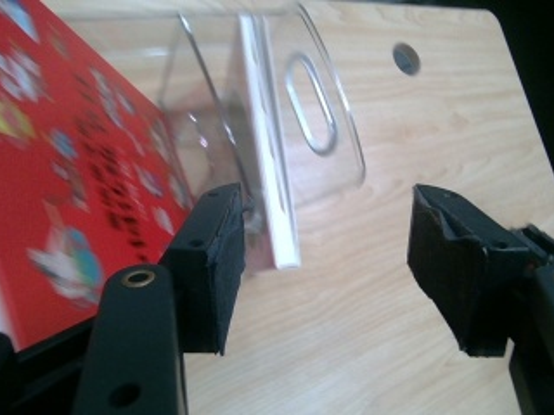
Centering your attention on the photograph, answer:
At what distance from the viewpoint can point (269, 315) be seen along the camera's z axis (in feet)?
1.176

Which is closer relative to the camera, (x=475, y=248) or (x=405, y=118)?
(x=475, y=248)

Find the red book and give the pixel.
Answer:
[35, 173]

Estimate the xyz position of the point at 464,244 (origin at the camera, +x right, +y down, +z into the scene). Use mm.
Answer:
(40, 8, 78)

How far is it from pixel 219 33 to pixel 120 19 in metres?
0.116

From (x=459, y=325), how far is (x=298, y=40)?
0.243 metres

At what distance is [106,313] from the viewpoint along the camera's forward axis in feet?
0.208

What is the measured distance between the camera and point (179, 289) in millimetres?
77

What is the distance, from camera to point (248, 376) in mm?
339

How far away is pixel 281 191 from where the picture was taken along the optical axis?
23.7 centimetres

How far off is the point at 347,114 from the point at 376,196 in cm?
20.5

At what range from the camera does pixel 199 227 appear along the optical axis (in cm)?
8.3

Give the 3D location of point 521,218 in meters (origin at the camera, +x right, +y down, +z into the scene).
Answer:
(0.366, 0.017, 0.545)

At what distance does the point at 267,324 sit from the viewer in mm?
356

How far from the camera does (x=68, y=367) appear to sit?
0.067 meters

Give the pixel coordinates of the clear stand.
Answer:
(305, 113)

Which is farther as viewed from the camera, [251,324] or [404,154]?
[404,154]

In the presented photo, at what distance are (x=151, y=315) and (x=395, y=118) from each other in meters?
0.472

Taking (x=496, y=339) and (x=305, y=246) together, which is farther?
(x=305, y=246)
